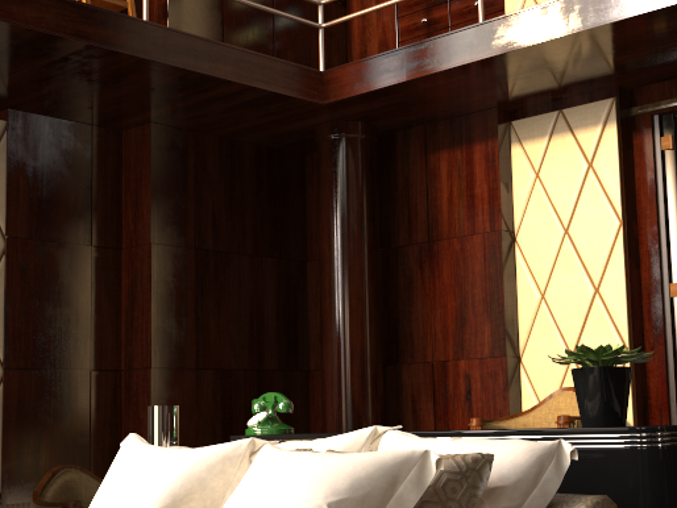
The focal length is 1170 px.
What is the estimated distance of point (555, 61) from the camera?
4968mm

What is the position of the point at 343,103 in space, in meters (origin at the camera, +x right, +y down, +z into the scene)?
(0.02, -0.72, 5.57)

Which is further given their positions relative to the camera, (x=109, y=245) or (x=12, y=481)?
(x=109, y=245)

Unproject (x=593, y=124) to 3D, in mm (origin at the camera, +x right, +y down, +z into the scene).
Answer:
(1185, -603, 5381)

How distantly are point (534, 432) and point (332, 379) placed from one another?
3.00 metres

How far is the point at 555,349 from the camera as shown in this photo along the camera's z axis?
213 inches

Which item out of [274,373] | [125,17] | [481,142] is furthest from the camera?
[274,373]

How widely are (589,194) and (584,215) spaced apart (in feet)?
0.33

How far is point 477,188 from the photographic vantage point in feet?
18.8

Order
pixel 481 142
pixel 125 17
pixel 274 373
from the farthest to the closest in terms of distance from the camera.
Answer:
pixel 274 373
pixel 481 142
pixel 125 17

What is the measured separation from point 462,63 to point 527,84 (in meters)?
0.46

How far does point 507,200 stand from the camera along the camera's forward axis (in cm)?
565

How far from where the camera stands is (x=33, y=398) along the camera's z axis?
5486 mm

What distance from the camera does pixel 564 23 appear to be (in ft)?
15.3

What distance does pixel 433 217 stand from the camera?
19.3 ft

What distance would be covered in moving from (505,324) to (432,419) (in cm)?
64

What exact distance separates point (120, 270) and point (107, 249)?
13 cm

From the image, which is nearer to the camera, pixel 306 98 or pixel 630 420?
pixel 630 420

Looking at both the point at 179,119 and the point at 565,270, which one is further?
the point at 179,119

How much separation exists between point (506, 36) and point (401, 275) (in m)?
1.59

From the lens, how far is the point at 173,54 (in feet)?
16.3

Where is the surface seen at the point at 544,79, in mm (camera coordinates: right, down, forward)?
(930, -787, 5235)

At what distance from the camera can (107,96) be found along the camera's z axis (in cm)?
541
